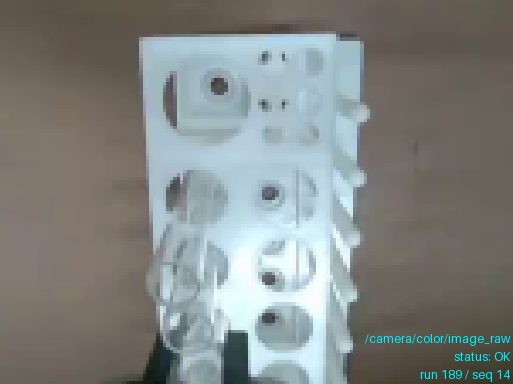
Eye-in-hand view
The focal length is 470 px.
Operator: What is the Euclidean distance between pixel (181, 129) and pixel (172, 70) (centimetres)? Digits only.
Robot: 9.3
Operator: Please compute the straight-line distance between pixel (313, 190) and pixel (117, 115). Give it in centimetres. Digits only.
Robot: 13.4
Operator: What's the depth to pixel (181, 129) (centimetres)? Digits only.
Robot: 25.3
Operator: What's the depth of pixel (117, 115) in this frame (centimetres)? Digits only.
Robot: 25.6
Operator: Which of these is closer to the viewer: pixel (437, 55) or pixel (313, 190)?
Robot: pixel (313, 190)
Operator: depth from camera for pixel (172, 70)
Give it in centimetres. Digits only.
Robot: 16.1
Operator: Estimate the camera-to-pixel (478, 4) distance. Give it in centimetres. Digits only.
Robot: 24.9
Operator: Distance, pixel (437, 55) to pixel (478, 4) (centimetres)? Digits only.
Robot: 3.2
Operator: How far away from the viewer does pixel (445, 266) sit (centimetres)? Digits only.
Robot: 29.2
